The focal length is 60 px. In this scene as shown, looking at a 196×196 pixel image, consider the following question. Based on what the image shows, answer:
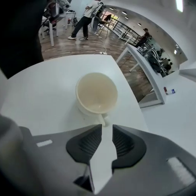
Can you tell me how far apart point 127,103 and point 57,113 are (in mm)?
253

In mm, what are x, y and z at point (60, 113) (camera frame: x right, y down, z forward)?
(-106, 44, 150)

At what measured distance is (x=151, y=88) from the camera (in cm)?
173.3

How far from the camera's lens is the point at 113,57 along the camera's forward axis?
152.1cm

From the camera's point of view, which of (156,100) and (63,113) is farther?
(156,100)

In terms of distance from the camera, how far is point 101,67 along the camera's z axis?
0.796ft

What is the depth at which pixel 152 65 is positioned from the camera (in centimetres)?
60.5

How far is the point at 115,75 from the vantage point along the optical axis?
25.2 centimetres

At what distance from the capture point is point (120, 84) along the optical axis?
0.245 m

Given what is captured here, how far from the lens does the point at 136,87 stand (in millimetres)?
1427

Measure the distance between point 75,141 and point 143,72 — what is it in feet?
9.872

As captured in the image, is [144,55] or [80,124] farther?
[144,55]

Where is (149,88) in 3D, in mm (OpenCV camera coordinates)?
(2019, -385, 1700)

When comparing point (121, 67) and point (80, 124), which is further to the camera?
point (121, 67)

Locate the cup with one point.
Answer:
(96, 92)

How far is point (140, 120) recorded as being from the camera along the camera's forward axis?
0.717 ft

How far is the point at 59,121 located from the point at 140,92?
1874 millimetres

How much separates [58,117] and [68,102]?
0.053 metres
